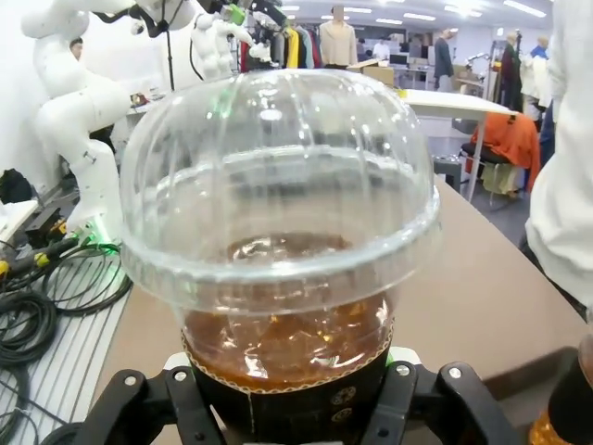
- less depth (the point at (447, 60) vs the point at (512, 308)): the point at (512, 308)
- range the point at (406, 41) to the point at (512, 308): 6535 millimetres
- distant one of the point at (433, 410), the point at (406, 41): the point at (406, 41)
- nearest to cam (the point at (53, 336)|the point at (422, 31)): the point at (53, 336)
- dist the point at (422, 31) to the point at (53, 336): 6888 millimetres
